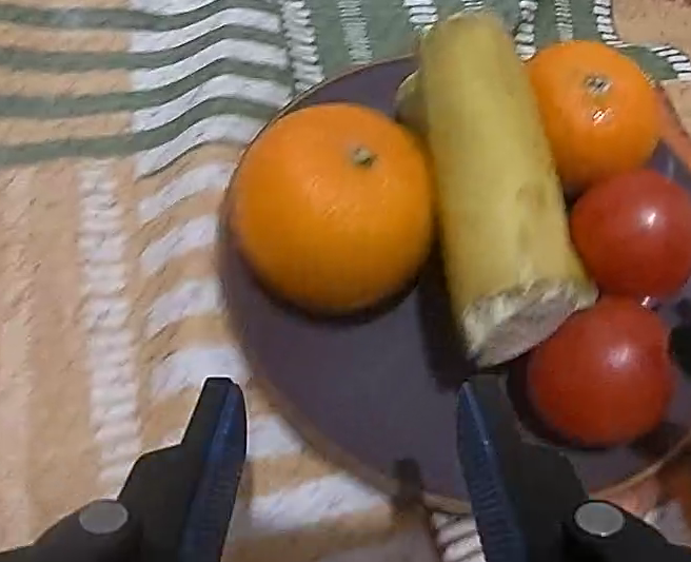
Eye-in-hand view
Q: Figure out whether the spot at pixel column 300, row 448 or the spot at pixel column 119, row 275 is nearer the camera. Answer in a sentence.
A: The nearer one is the spot at pixel column 300, row 448.
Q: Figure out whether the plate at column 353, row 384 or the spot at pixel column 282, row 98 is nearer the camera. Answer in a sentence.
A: The nearer one is the plate at column 353, row 384.
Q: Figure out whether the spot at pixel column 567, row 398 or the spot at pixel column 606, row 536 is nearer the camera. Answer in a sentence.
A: The nearer one is the spot at pixel column 606, row 536.
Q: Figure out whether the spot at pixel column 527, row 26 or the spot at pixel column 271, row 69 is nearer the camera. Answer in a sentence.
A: The nearer one is the spot at pixel column 271, row 69.
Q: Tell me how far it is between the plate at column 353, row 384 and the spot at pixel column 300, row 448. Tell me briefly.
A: Around 27 mm, point to point.
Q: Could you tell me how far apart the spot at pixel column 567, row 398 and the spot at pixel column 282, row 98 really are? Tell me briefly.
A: ~173 mm
